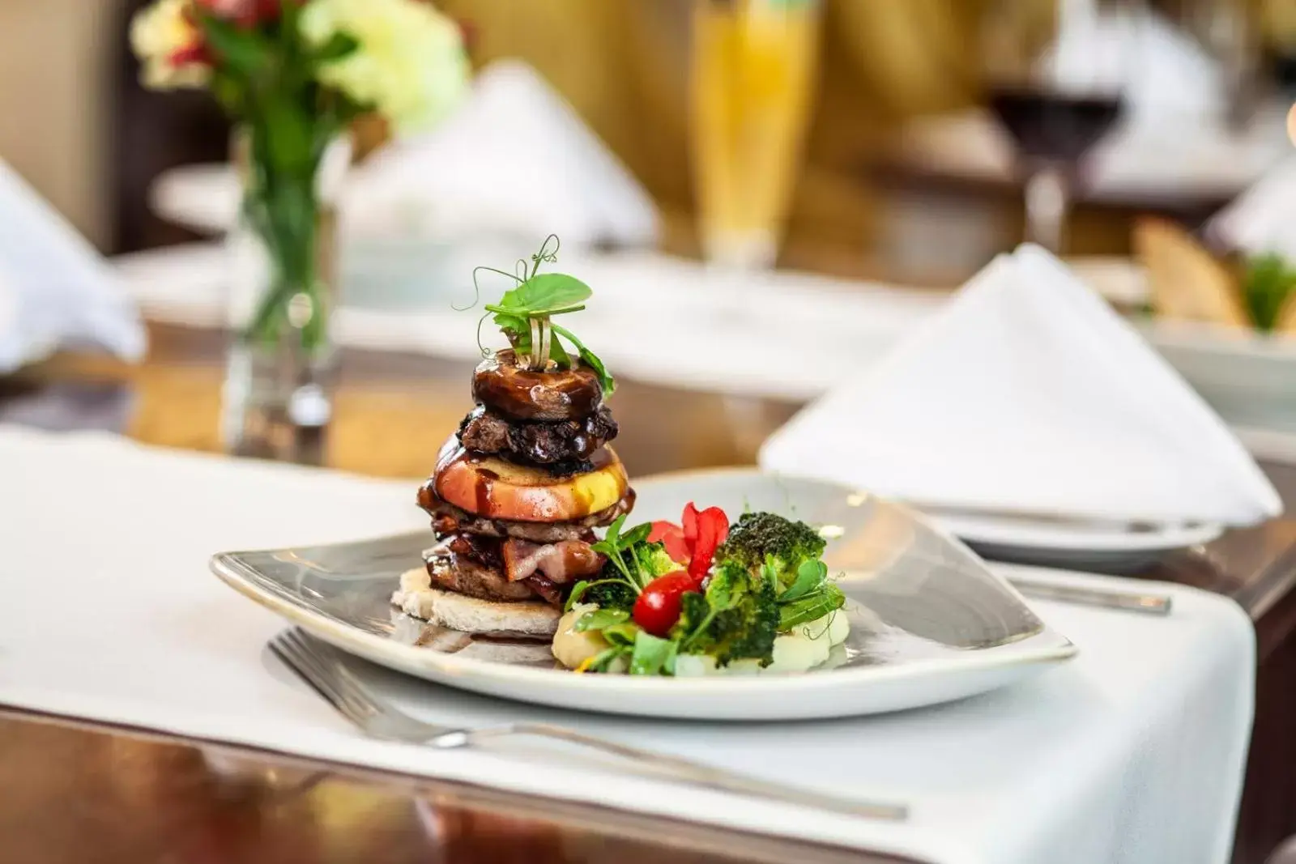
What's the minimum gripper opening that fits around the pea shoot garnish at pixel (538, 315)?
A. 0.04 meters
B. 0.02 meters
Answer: A. 0.04 meters
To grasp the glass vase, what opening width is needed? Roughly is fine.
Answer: 0.05 meters.
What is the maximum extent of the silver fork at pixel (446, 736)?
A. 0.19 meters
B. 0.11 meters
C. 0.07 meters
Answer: A. 0.19 meters
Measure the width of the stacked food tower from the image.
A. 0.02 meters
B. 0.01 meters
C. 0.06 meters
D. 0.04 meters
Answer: C. 0.06 meters
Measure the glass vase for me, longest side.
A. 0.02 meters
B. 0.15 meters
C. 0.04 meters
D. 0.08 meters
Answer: B. 0.15 meters
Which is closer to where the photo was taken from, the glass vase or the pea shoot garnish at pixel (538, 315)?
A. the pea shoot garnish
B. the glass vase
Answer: A. the pea shoot garnish
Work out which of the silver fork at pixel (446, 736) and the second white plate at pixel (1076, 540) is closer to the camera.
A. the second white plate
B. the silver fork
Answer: B. the silver fork
